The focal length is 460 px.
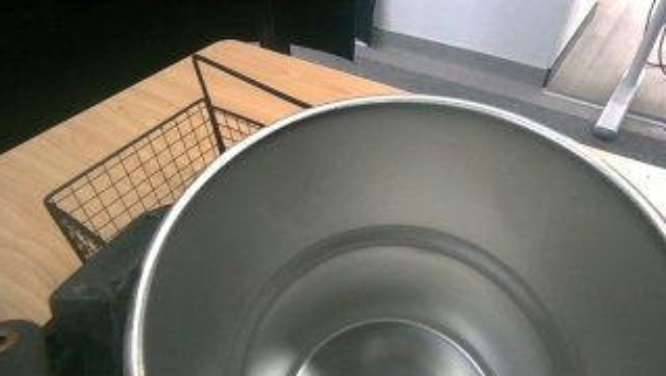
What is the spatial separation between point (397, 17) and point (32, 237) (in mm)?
1906

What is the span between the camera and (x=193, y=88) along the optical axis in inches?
21.92

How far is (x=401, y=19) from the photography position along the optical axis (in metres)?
2.019

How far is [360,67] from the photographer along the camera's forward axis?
6.678ft

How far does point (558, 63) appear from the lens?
6.081ft

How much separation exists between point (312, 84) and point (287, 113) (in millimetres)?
70

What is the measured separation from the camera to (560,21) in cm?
167.7

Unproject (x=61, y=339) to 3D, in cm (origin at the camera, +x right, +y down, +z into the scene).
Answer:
(-3.8, 2.1, 6.3)

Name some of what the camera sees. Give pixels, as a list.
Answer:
- cup [420,285]

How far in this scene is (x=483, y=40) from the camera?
1873 millimetres

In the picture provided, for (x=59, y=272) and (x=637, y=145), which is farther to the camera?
(x=637, y=145)

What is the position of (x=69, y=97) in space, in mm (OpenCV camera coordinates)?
(-619, -214, 1079)

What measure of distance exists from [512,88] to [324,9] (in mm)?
842

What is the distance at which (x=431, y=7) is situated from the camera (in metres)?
1.912

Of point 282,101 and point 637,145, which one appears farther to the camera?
point 637,145

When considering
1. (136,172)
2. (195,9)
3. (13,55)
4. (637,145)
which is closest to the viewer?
(136,172)

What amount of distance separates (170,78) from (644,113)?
5.562 feet

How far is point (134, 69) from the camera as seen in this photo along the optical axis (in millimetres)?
1196
